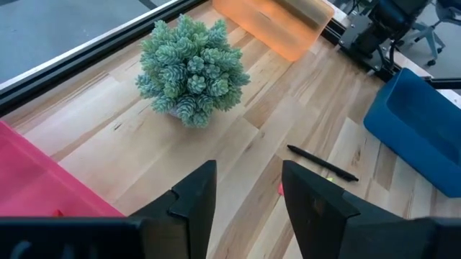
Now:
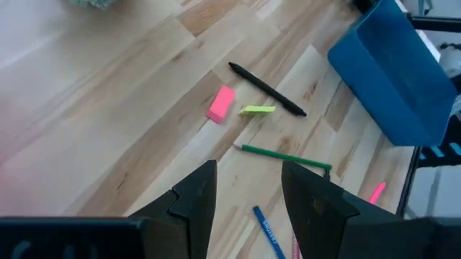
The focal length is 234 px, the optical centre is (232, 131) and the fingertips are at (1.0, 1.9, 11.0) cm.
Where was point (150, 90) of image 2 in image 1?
[234, 178]
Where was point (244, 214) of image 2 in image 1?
out of view
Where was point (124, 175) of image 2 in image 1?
[226, 251]
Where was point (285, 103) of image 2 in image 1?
[338, 172]
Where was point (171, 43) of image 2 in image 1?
[242, 138]
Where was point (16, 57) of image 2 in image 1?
[146, 169]
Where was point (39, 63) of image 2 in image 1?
[159, 170]
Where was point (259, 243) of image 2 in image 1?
out of view
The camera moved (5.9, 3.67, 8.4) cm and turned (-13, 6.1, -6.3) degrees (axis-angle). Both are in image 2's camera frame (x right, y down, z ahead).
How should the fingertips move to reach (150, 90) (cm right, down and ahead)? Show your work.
Match in image 1: (234, 178)
Lens distortion: small
With the camera's turn undone = (234, 178) rotated by (13, -6.1, 6.3) degrees = (207, 123)
Disparity in x = 207 - 150 = 57 px
Pixels from centre = 207 - 232 = -25 px
Depth = (focal length * move right - pixels from centre * move ahead) / disparity = (234 * 5.9 - (-25) * 8.4) / 57 = (1380.6 - (-210)) / 57 = 1590.6 / 57 = 27.9 cm
Right of the camera = (x - centre x) * depth / focal length = (150 - 232) * 27.9 / 234 = -9.8 cm
Down from the camera = (y - centre y) * depth / focal length = (90 - 131) * 27.9 / 234 = -4.9 cm
Offset = (right, down, depth) - fingertips = (-9.8, -4.9, 27.9) - (1.0, 1.9, 11.0) = (-10.8, -6.8, 16.9) cm
Would closing now pinch that exact spot? no
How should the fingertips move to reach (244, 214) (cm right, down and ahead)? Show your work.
Match in image 1: out of view, so can't triangulate
Depth by eye ≈ 29.5 cm
Right of the camera = (x - centre x) * depth / focal length = (244 - 232) * 29.5 / 234 = 1.5 cm
Down from the camera = (y - centre y) * depth / focal length = (214 - 131) * 29.5 / 234 = 10.5 cm
Offset = (right, down, depth) - fingertips = (1.5, 10.5, 29.5) - (1.0, 1.9, 11.0) = (0.5, 8.6, 18.5) cm
Would closing now pinch that exact spot? no
